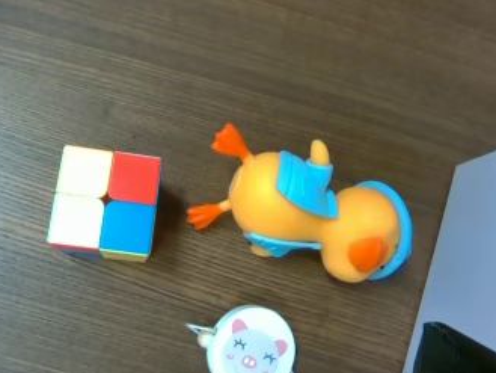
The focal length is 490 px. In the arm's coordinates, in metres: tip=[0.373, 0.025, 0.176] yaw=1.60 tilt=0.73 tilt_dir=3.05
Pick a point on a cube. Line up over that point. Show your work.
Cube: at (128, 216)
Going straight down, the gripper lands at: (146, 320)
Offset right in the picture: about -0.012 m
Offset up in the picture: about 0.049 m
Picture right, in the arm's axes = (cos(yaw), sin(yaw)) = (cos(1.60), sin(1.60)) = (-0.029, 1.000)
Picture up, in the arm's axes = (-sin(yaw), cos(yaw)) = (-1.000, -0.029)
Move = offset right * picture right + offset up * picture up = -0.012 * (-0.029, 1.000) + 0.049 * (-1.000, -0.029) = (-0.049, -0.013) m
New position = tip + move = (0.373, 0.025) + (-0.049, -0.013) = (0.324, 0.012) m
Length of the move = sqrt((-0.049)^2 + (-0.013)^2) = 0.051 m
Lined up before moving (within 0.02 m)? 0.051 >= 0.02, so no
